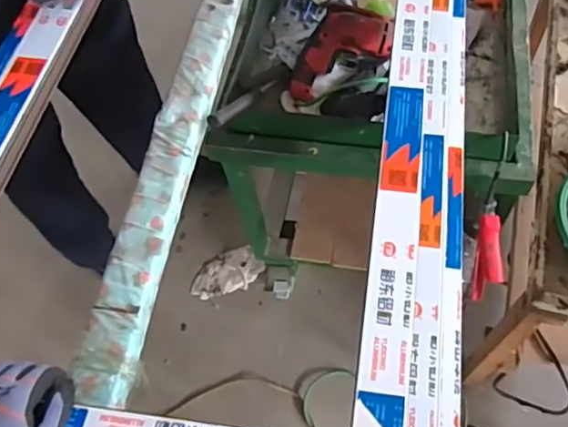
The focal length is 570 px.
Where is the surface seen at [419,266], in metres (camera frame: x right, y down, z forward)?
(0.146, 0.056, 0.610)

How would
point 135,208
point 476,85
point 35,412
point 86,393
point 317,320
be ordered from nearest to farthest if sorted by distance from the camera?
point 35,412 < point 86,393 < point 135,208 < point 476,85 < point 317,320

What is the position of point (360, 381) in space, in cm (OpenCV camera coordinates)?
(7.5, 16.0, 56.4)

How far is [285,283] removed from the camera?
144.4 centimetres

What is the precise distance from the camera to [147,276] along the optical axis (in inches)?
28.08

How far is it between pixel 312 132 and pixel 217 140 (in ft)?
0.518

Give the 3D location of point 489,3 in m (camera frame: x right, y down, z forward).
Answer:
(0.406, -0.416, 1.062)

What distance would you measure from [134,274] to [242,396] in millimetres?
855

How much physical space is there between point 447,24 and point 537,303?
449mm

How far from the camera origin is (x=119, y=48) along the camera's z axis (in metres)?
1.285

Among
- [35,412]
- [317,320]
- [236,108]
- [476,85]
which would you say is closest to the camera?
[35,412]

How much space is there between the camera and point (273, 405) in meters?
1.447

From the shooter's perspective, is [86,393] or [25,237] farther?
[25,237]

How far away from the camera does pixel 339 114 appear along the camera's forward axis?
0.917 metres

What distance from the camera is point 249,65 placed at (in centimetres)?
105.6

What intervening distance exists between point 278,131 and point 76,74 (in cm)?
55.6

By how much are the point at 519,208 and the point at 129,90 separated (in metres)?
0.957

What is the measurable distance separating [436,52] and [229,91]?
13.99 inches

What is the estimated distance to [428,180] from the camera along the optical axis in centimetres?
65.5

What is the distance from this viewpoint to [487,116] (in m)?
0.960

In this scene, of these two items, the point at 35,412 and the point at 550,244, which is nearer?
the point at 35,412

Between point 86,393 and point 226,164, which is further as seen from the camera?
point 226,164

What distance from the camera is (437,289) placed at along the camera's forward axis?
0.596 m
